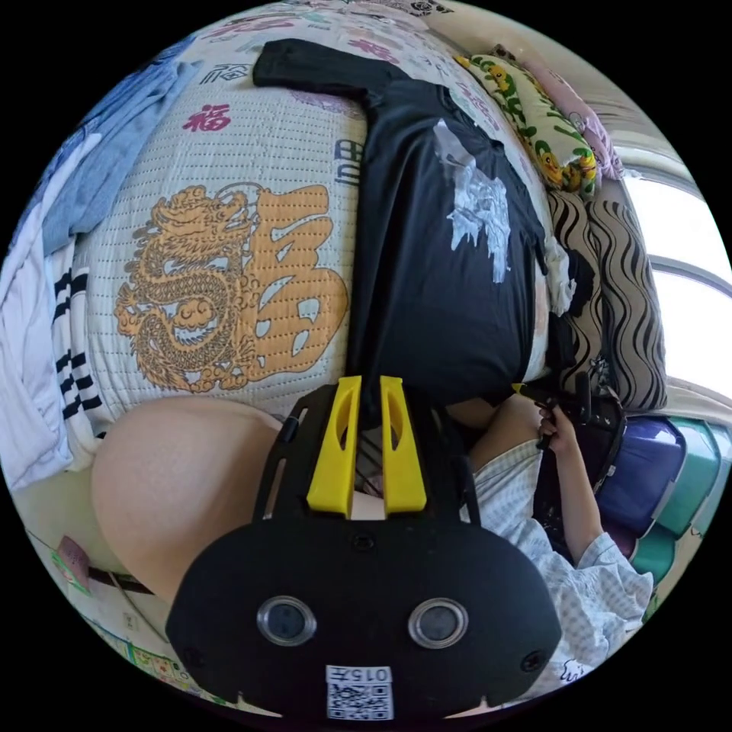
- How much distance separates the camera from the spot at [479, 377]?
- 37.8 centimetres
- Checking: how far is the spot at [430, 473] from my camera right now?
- 6.9 centimetres
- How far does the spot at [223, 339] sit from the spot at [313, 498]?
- 14.9 centimetres
